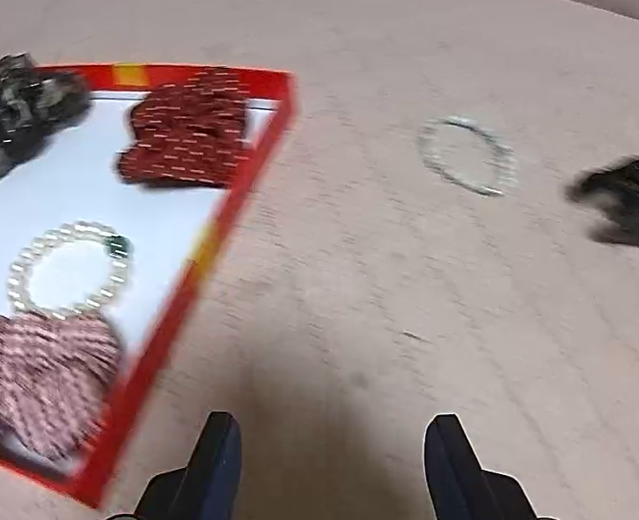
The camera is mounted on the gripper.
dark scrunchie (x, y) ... (18,111)
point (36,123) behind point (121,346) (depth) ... 7.8 cm
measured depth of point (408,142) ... 31.6 cm
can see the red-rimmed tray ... 1
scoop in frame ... 0
